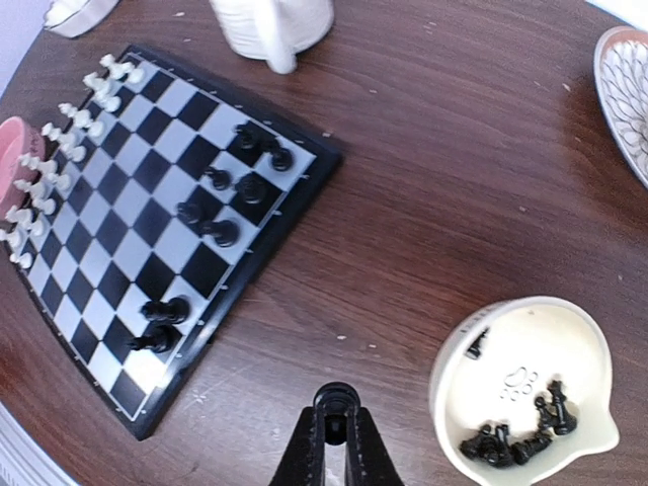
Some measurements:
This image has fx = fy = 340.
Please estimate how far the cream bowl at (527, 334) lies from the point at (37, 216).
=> 17.9 inches.
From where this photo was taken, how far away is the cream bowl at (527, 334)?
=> 8.0 inches.
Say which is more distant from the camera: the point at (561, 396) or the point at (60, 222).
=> The point at (60, 222).
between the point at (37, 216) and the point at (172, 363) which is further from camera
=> The point at (37, 216).
